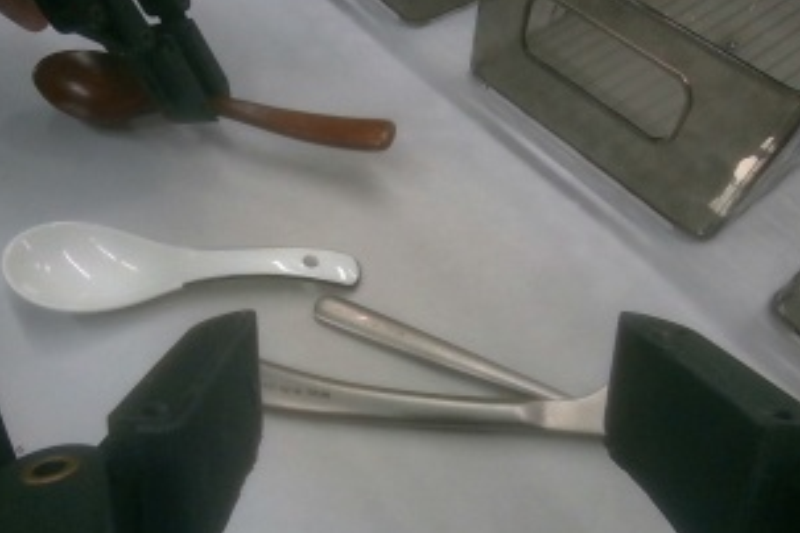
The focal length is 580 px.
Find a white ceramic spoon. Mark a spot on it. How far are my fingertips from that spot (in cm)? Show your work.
Where the fingertips would meet: at (427, 342), depth ≈ 11.2 cm
White ceramic spoon: at (106, 267), depth ≈ 22.5 cm
Ahead = object depth − fingertip depth = 22.5 − 11.2 = 11.3 cm
Right of the fingertips ≈ -11.7 cm
Down from the fingertips ≈ -2.3 cm
Total distance = √(ahead² + right² + down²) = √(11.3² + (-11.7)² + (-2.3)²) = 16.4 cm
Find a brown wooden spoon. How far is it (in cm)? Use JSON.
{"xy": [304, 122], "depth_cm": 25.5}
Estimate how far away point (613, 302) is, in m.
0.231
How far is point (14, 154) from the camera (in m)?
0.275
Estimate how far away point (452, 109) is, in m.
0.290
